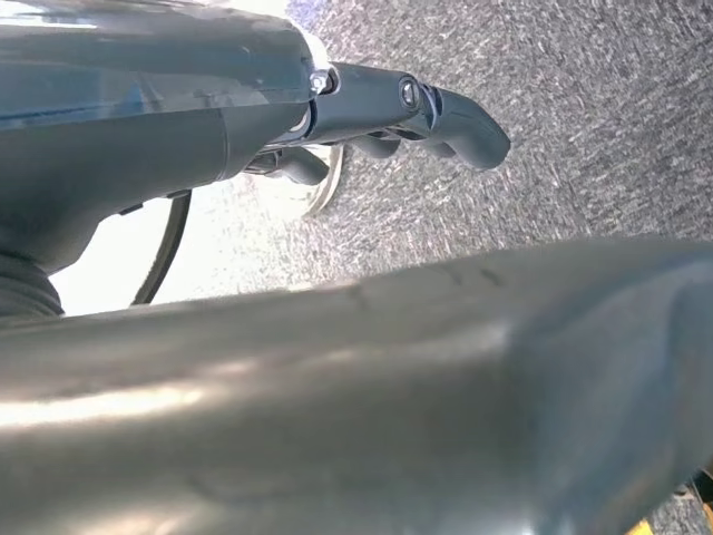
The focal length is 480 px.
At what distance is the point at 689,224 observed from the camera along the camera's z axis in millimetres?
531

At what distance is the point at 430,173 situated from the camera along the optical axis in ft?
2.733

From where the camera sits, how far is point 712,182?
51.3 centimetres

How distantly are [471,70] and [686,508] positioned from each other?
66.9 cm

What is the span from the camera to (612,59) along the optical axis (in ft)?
1.944

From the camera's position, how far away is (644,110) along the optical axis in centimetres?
56.5

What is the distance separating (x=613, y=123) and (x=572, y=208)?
0.389 ft

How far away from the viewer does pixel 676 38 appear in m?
0.537

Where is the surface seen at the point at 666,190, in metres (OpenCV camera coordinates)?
(0.369, -0.092, 0.548)

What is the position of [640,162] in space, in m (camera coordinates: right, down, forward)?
(0.349, -0.130, 0.571)

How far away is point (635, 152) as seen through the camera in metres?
0.575

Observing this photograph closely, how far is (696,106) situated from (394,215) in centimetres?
50.2

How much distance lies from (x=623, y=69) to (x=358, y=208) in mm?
539

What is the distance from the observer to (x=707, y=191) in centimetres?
51.6

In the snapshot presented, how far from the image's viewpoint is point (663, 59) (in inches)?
21.57

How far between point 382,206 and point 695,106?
0.530m

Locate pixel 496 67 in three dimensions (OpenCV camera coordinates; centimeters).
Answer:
(21.5, -30.7, 72.6)
